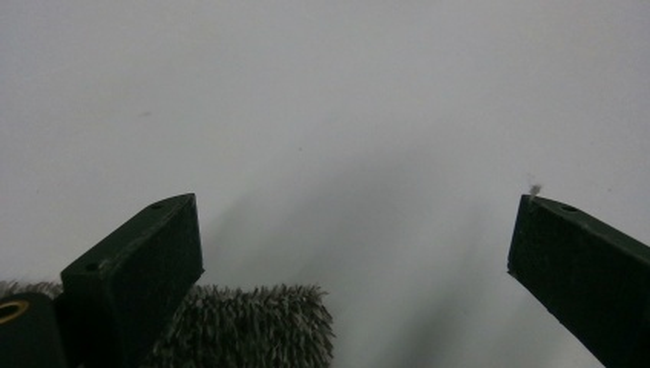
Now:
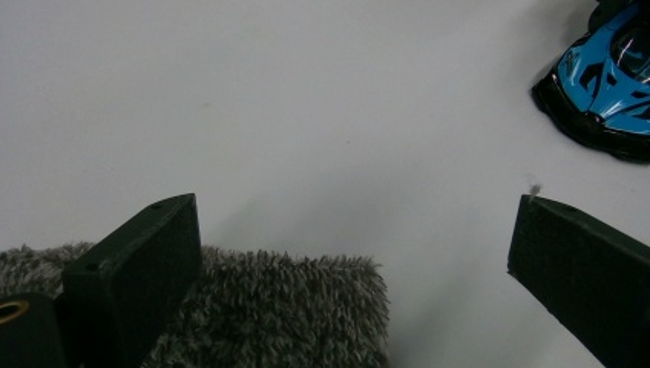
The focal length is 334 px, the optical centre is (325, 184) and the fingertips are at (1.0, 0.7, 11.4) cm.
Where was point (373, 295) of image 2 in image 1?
[315, 329]
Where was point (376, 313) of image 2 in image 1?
[317, 351]
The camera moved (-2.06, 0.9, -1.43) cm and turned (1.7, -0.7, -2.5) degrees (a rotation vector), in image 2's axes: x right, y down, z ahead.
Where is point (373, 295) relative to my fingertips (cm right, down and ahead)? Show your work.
Same point in image 1: (315, 329)
Lens distortion: small
Without the rotation = (315, 329) rotated by (-1.7, 0.7, 2.5) degrees = (312, 340)
Parallax in x = 312 − 373 = -61 px
Pixels from centre = 312 − 325 = -13 px
Depth = (focal length × move right − pixels from centre × move ahead) / parallax = (334 × (-2.06) − (-13) × (-1.43)) / (-61) = (-688.04 − 18.59) / (-61) = -706.63 / (-61) = 11.6 cm
Right of the camera = (x − centre x) × depth / focal length = (373 − 325) × 11.6 / 334 = 1.7 cm
Down from the camera = (y − centre y) × depth / focal length = (295 − 184) × 11.6 / 334 = 3.9 cm
From the fingertips = (right, down, depth) − fingertips = (1.7, 3.9, 11.6) − (1.0, 0.7, 11.4) = (0.7, 3.2, 0.2) cm
Would closing now pinch that exact spot? no
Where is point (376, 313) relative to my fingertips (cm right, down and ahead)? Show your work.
Same point in image 1: (317, 351)
Lens distortion: small
Without the rotation = (317, 351) rotated by (-1.7, 0.7, 2.5) degrees = (313, 363)
Parallax in x = 313 − 376 = -63 px
Pixels from centre = 313 − 325 = -12 px
Depth = (focal length × move right − pixels from centre × move ahead) / parallax = (334 × (-2.06) − (-12) × (-1.43)) / (-63) = (-688.04 − 17.16) / (-63) = -705.2 / (-63) = 11.2 cm
Right of the camera = (x − centre x) × depth / focal length = (376 − 325) × 11.2 / 334 = 1.7 cm
Down from the camera = (y − centre y) × depth / focal length = (313 − 184) × 11.2 / 334 = 4.3 cm
From the fingertips = (right, down, depth) − fingertips = (1.7, 4.3, 11.2) − (1.0, 0.7, 11.4) = (0.7, 3.6, -0.2) cm
Would closing now pinch that exact spot? no
